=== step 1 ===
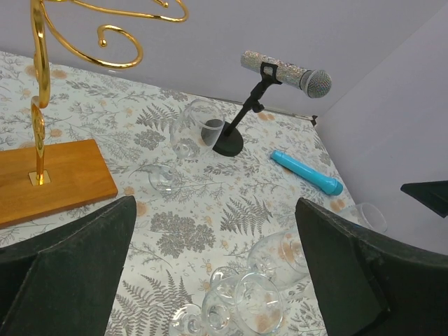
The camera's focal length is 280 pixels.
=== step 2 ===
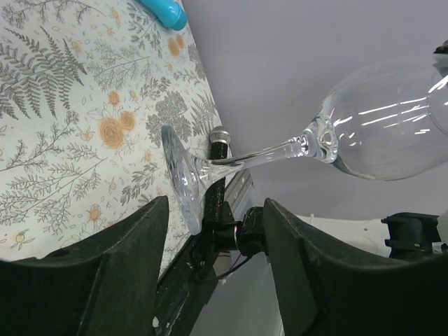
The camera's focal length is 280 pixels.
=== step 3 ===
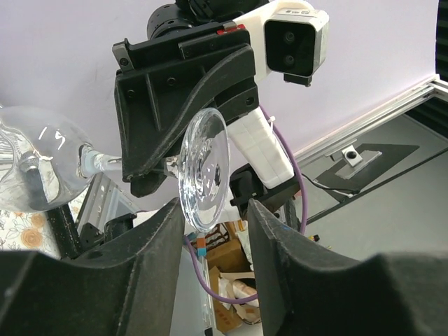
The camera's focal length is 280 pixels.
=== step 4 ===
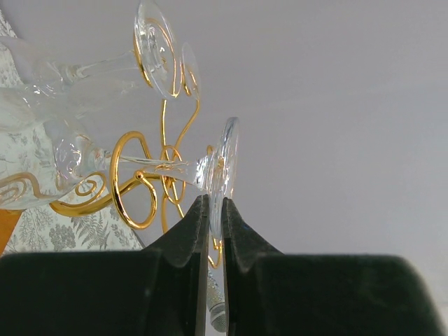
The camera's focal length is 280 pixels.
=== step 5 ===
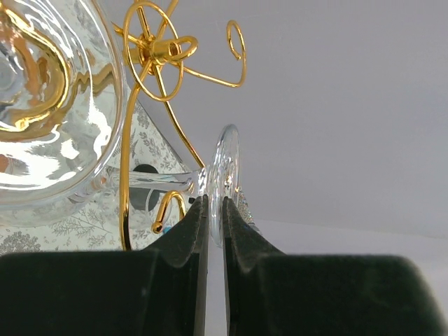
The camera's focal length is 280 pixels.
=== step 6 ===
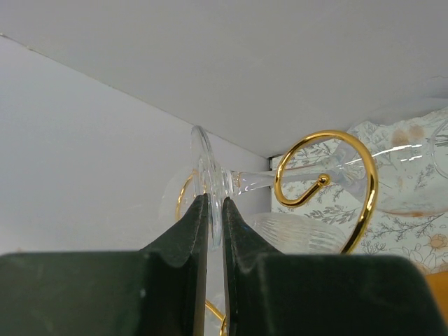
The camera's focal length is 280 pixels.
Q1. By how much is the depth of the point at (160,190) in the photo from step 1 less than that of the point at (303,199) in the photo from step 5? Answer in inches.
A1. 13.9 in

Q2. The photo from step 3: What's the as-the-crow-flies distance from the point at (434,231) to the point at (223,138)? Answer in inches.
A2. 123.8 in

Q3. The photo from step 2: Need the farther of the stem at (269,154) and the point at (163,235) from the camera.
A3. the stem at (269,154)

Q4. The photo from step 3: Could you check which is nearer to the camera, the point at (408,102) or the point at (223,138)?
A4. the point at (223,138)

